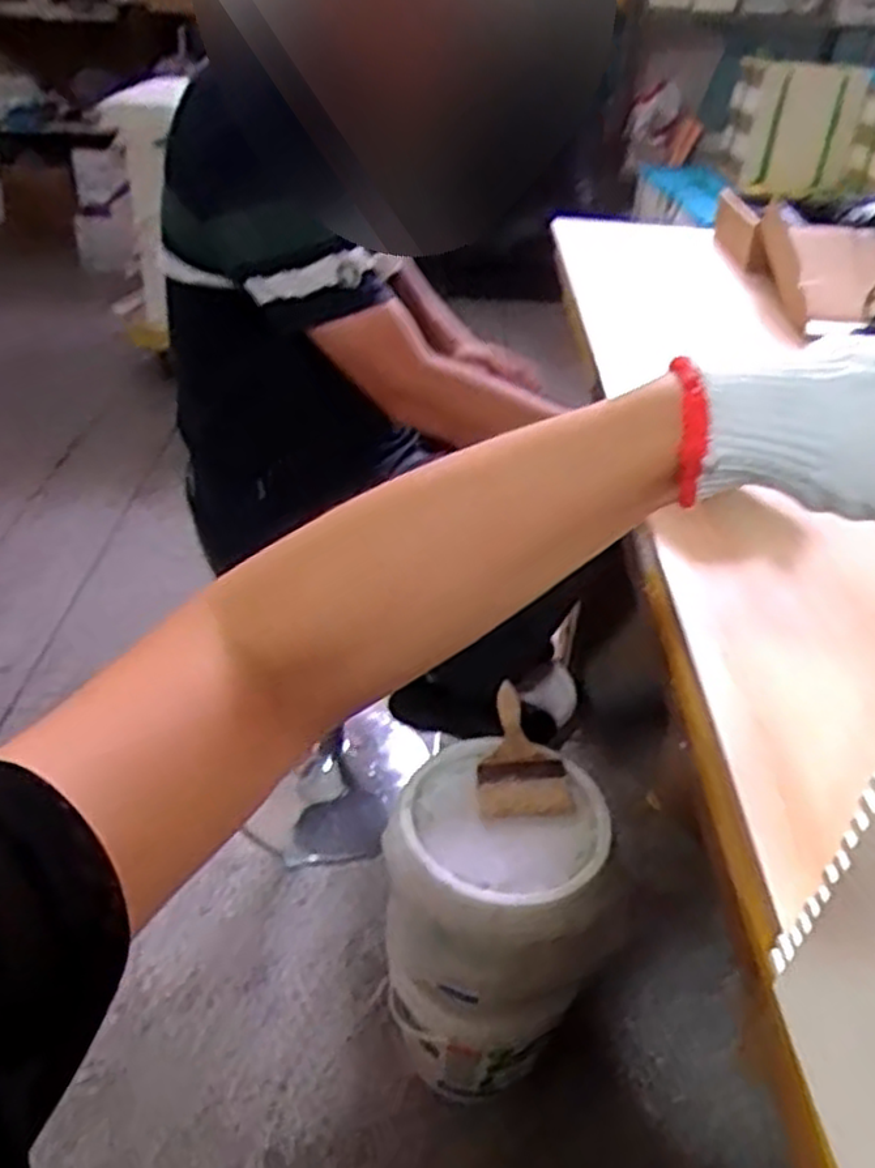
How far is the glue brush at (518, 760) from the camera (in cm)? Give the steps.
Edges: (508, 682), (508, 819)
Real size parallel to the image plane ≈ 17.3 cm
Size in the image = 819 − 682 = 137 px
Focal length ≈ 900 px
Distance from the camera = focal length × real size / size in the image = 900 × 17.3 / 137 = 113.6 cm
